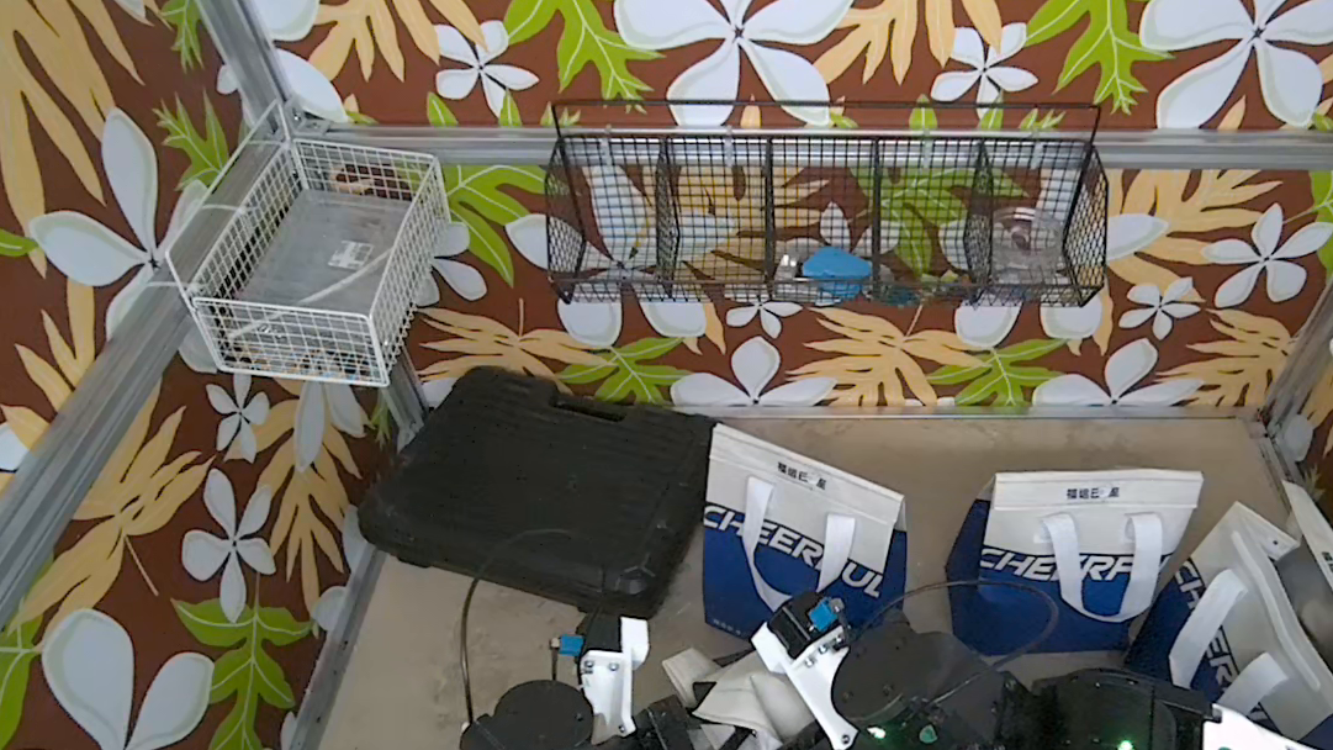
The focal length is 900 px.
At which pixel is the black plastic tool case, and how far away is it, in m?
(561, 496), 1.048 m
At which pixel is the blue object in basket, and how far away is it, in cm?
(837, 270), 96.4 cm
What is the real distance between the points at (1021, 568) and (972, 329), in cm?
41.0
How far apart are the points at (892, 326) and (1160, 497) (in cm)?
44.7
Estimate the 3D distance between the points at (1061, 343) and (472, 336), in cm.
76.9
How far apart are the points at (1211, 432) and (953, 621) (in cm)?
49.4
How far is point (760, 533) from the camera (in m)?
0.863
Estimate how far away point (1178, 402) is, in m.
1.277
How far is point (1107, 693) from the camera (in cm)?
44.3
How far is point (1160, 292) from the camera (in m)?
1.129
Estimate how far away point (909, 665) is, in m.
0.440
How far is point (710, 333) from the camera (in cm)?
117.7
